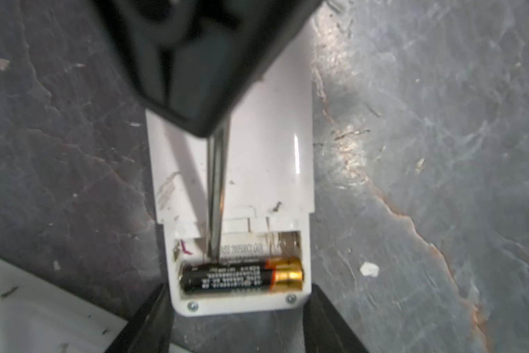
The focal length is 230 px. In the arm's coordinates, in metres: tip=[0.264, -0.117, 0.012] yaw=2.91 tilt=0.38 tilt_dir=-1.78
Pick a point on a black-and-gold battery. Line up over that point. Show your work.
Black-and-gold battery: at (275, 275)
Going straight down, the gripper lands at: (235, 299)
Offset right in the picture: about 0.015 m
Offset up in the picture: about 0.015 m
Picture right, in the arm's axes = (cos(yaw), sin(yaw)) = (cos(2.91), sin(2.91)) = (-0.973, 0.230)
Picture up, in the arm's axes = (-sin(yaw), cos(yaw)) = (-0.230, -0.973)
Move = offset right * picture right + offset up * picture up = 0.015 * (-0.973, 0.230) + 0.015 * (-0.230, -0.973) = (-0.018, -0.011) m
Goal = tip + move = (0.264, -0.117) + (-0.018, -0.011) = (0.246, -0.128) m
Length of the move = sqrt((-0.018)^2 + (-0.011)^2) = 0.021 m
Lined up already (within 0.02 m)? 0.021 >= 0.02, so no
